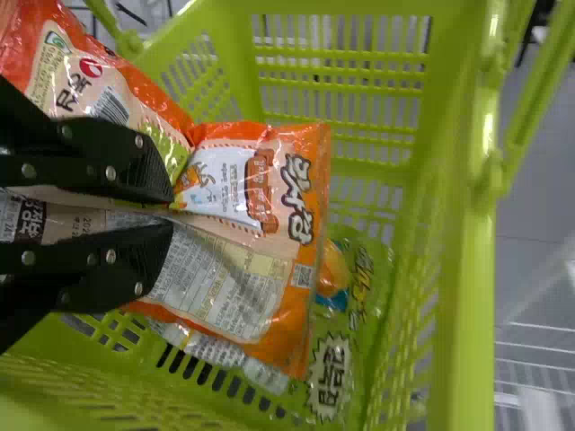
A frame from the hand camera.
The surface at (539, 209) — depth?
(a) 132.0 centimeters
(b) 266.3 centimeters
a
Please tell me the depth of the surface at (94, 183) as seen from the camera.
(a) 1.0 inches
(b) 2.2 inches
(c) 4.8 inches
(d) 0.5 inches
c
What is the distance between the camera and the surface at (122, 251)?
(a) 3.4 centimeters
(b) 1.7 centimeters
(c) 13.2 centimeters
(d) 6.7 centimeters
c
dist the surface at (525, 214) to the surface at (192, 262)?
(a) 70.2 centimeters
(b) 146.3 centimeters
b
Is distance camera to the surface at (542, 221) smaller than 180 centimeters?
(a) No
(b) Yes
b
